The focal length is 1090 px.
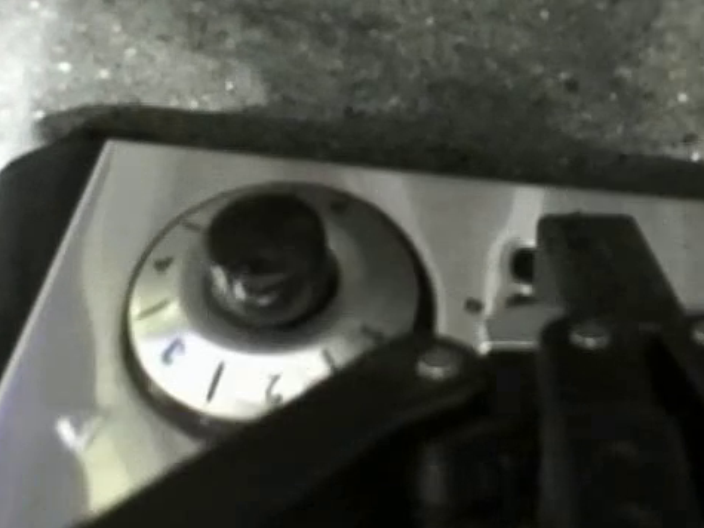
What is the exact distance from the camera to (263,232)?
0.555 feet

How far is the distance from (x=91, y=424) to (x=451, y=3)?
91 mm

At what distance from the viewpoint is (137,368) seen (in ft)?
0.569

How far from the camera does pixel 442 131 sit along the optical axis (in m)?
0.210

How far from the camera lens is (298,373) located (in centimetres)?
16.6

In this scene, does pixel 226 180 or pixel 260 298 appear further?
pixel 226 180

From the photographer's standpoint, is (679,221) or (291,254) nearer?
(291,254)

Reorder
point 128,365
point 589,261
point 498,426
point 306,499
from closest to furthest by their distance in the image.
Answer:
point 306,499 < point 498,426 < point 589,261 < point 128,365

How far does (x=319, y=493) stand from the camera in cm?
10.2

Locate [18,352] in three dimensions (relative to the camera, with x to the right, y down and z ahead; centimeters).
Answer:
(-5.4, 1.4, 17.9)

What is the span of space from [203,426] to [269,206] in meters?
0.035

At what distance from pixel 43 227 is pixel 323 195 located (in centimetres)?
5.1

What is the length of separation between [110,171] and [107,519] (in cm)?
11.4

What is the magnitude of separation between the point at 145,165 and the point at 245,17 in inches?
1.33

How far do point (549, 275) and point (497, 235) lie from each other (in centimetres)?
3.7

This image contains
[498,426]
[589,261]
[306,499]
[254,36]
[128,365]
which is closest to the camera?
[306,499]

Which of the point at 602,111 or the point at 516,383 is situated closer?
the point at 516,383

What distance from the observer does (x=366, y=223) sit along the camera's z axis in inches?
7.14

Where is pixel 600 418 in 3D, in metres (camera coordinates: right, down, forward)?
(0.024, 0.015, 0.105)

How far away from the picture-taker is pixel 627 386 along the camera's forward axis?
0.386ft

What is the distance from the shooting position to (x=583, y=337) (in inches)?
5.02

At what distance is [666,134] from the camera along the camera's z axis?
0.201m

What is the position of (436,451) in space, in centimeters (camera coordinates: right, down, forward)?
(0.9, 2.0, 11.8)
